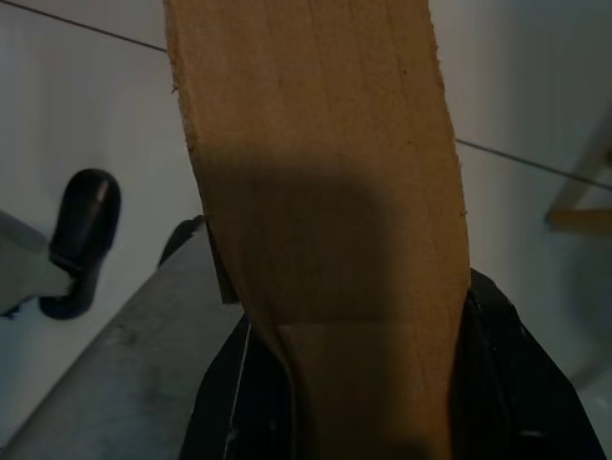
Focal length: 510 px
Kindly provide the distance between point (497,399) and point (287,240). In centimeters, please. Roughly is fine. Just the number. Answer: 4
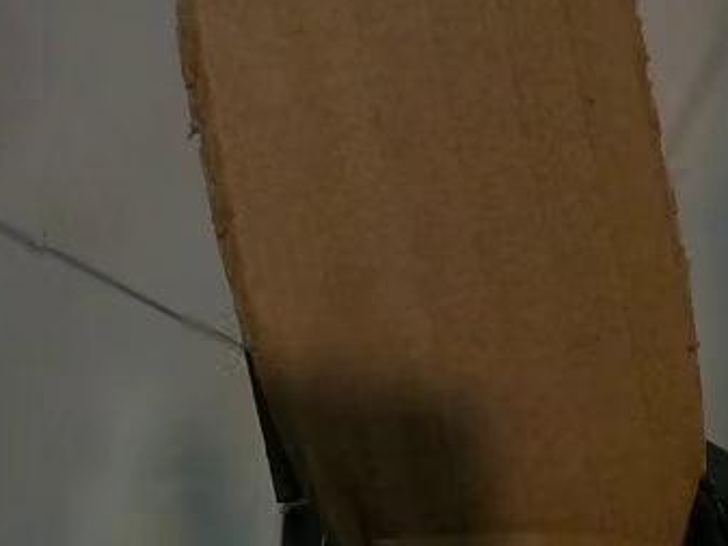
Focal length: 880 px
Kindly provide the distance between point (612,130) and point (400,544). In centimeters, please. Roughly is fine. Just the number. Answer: 4
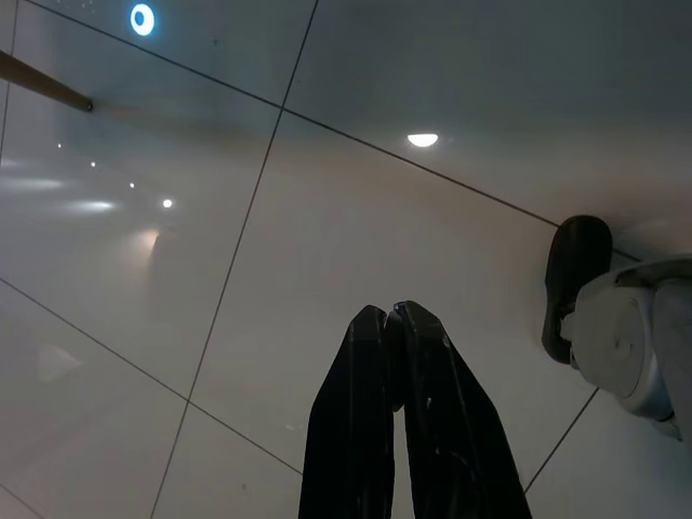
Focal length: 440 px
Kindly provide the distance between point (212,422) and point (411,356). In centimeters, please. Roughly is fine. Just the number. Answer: 82
